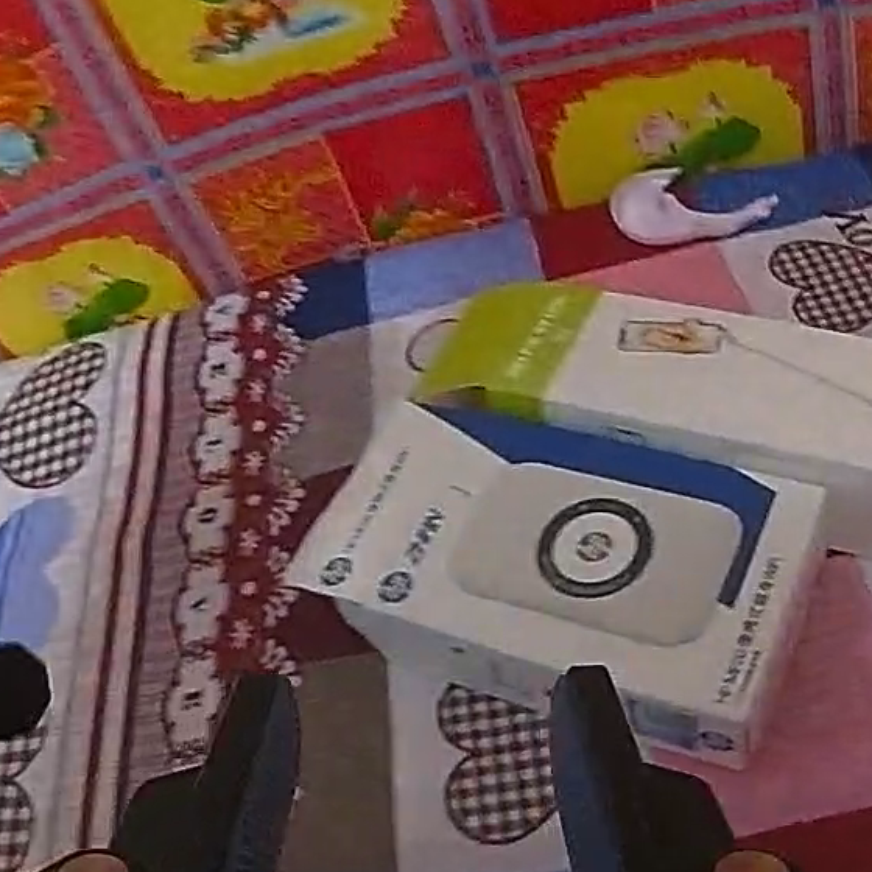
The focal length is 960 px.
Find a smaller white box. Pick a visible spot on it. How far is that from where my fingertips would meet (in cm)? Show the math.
Where the fingertips would meet: pixel (441, 713), depth ≈ 12.9 cm
Smaller white box: pixel (485, 545), depth ≈ 27.4 cm
Forward = object depth - fingertip depth = 27.4 - 12.9 = 14.5 cm
Right of the fingertips ≈ 1.4 cm
Down from the fingertips ≈ -0.9 cm
Total distance = √(forward² + right² + down²) = √(14.5² + 1.4² + (-0.9)²) = 14.6 cm
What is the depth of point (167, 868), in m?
0.081
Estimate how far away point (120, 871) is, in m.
0.078
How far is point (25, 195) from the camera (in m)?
0.398
